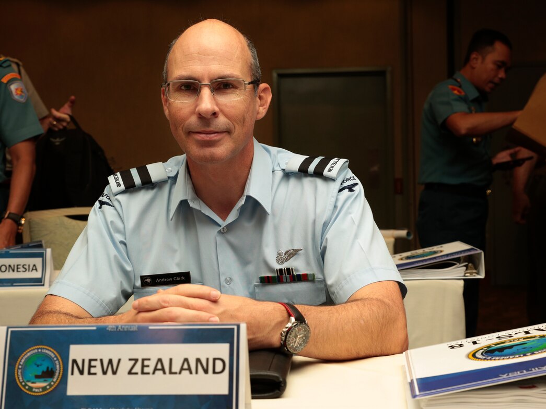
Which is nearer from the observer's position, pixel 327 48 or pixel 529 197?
pixel 529 197

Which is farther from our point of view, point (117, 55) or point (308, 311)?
point (117, 55)

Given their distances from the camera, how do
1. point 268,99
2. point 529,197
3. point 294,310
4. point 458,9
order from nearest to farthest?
point 294,310 → point 268,99 → point 529,197 → point 458,9

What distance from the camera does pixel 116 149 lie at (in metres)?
5.13

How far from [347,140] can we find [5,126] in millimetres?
3221

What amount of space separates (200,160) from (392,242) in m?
1.23

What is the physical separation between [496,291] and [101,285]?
4502mm

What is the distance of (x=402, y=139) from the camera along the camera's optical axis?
5.05 m

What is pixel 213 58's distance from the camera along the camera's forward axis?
1.26 metres

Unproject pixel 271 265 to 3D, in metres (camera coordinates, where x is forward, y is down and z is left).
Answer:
(1.31, 0.13, 0.00)

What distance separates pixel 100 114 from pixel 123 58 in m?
0.51

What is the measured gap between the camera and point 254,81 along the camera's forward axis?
4.37 feet

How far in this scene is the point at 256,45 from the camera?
204 inches

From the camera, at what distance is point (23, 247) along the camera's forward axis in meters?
1.86

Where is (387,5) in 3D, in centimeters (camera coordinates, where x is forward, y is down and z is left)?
(505, -165, -95)

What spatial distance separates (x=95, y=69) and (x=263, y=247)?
4277 mm

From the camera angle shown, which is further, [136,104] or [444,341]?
[136,104]

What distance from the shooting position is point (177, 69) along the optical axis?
1270 millimetres

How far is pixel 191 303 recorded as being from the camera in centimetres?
91

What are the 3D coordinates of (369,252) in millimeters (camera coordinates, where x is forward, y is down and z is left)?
(1200, 95, -190)

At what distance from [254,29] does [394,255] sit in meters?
3.53

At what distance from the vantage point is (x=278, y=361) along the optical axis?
2.86 feet

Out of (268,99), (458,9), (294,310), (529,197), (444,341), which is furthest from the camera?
(458,9)
